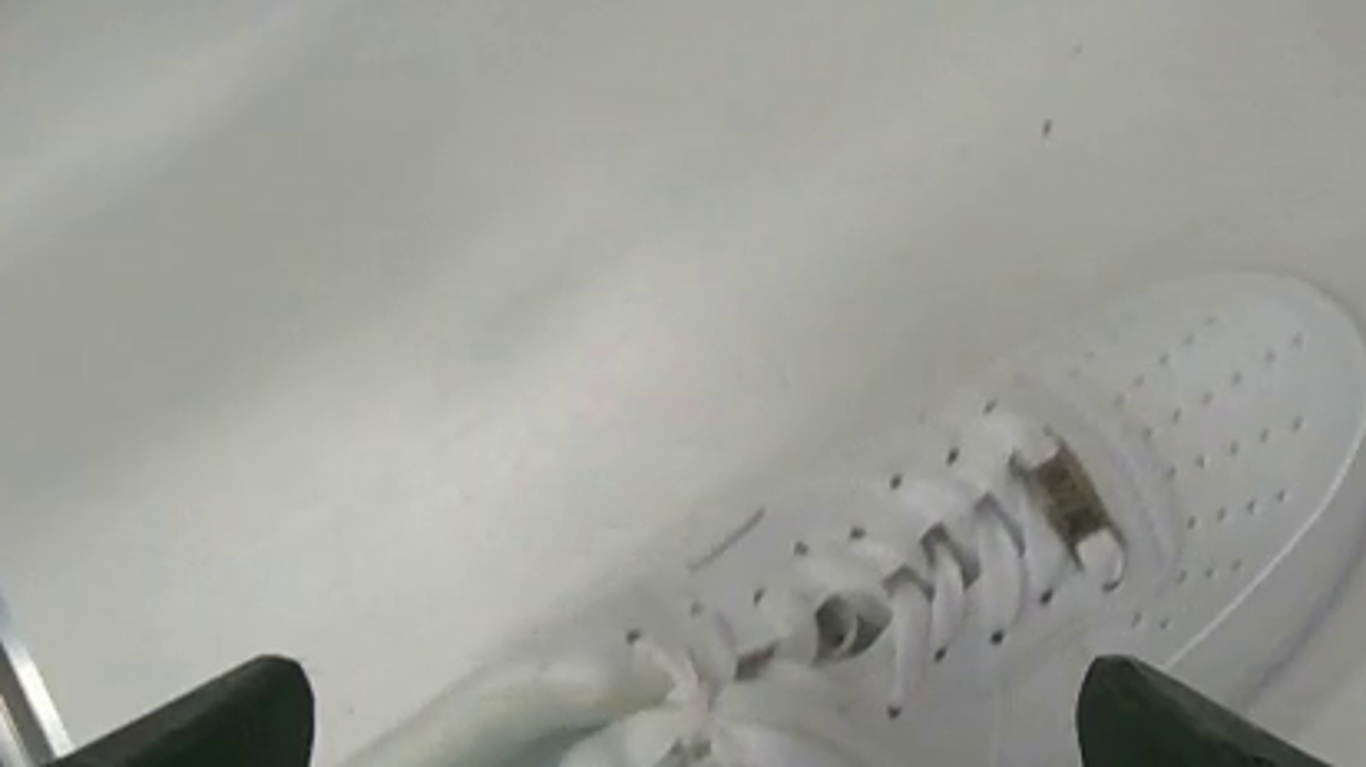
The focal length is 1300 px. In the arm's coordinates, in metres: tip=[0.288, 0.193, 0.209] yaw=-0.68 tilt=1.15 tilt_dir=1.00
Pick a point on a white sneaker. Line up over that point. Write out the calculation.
White sneaker: pixel (990, 576)
Where the gripper would land: (808, 749)
Error right in the picture ≈ 0.032 m
Error up in the picture ≈ 0.035 m
Picture right, in the arm's axes = (cos(yaw), sin(yaw)) = (cos(-0.68), sin(-0.68)) = (0.778, -0.629)
Picture up, in the arm's axes = (-sin(yaw), cos(yaw)) = (0.629, 0.778)
Move = error right · picture right + error up · picture up = 0.032 · (0.778, -0.629) + 0.035 · (0.629, 0.778) = (0.047, 0.007) m
Target = tip + move = (0.288, 0.193) + (0.047, 0.007) = (0.335, 0.200) m
Distance to move = √(0.047² + 0.007²) = 0.048 m
Lined up before moving (within 0.02 m)? 0.048 ≥ 0.02, so no
